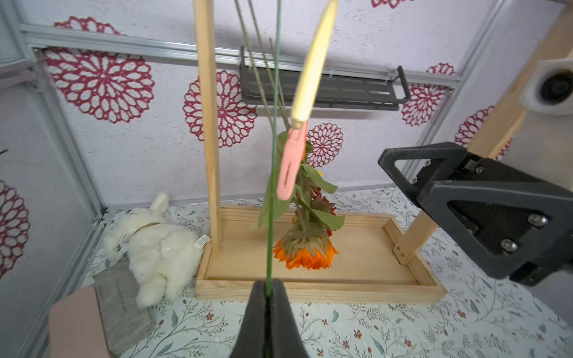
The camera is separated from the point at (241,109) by 58.2 centimetres.
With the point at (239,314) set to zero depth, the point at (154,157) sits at 16.7 centimetres.
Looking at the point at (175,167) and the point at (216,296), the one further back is the point at (175,167).
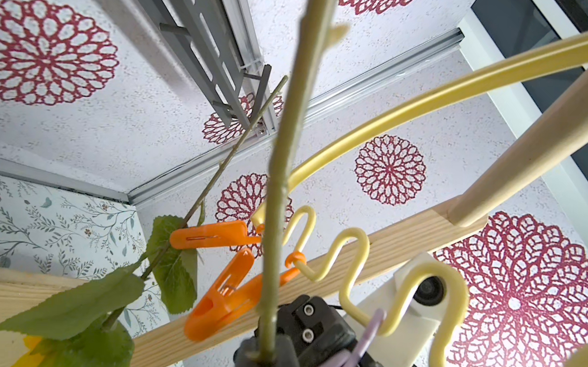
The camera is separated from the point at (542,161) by 22.9 centimetres.
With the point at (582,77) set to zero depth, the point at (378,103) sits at 63.9 centimetres.
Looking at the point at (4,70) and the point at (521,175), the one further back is the point at (4,70).
